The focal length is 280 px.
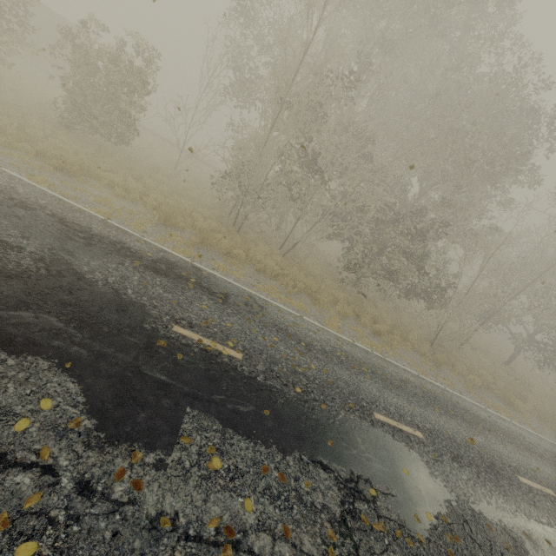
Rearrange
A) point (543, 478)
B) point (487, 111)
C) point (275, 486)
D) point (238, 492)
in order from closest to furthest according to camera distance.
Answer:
point (238, 492) < point (275, 486) < point (543, 478) < point (487, 111)

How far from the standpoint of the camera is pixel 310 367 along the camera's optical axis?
269 inches

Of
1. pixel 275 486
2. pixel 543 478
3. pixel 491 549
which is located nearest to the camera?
pixel 275 486

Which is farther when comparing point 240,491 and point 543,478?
point 543,478

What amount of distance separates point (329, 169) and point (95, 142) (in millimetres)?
12720

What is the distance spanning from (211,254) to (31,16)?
55.0 feet

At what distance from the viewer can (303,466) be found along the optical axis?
14.2ft

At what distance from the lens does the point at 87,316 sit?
15.0ft

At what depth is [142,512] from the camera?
114 inches

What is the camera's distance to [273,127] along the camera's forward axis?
37.1 feet

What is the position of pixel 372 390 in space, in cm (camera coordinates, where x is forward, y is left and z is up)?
(751, -255, -304)

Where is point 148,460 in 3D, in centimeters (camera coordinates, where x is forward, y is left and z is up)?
(331, 154, -218)

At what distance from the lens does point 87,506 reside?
272 centimetres

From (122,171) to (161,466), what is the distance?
1329 centimetres

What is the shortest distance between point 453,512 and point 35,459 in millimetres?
6728

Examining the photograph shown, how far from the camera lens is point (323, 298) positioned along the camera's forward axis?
473 inches

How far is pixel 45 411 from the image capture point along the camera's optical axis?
3182 millimetres

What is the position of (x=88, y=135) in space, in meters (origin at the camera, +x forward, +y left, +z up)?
(15.71, 10.73, 8.03)

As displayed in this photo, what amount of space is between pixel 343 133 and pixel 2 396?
1555cm

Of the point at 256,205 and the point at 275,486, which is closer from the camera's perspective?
the point at 275,486

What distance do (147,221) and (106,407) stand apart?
7.63m

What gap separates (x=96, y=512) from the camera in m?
2.72

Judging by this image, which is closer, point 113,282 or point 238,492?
point 238,492
